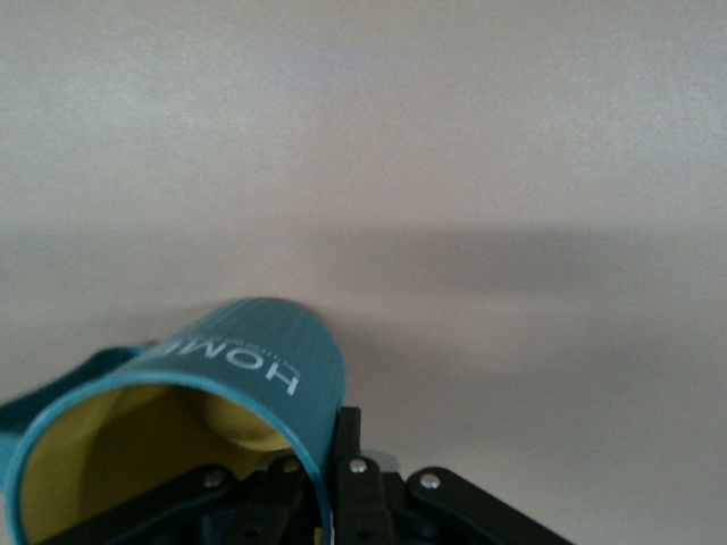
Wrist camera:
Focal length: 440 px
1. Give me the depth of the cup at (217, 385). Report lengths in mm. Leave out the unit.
109
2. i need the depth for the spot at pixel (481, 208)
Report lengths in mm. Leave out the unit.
189
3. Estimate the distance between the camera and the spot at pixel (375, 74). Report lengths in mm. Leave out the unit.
176
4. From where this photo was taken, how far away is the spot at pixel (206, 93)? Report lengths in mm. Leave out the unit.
177
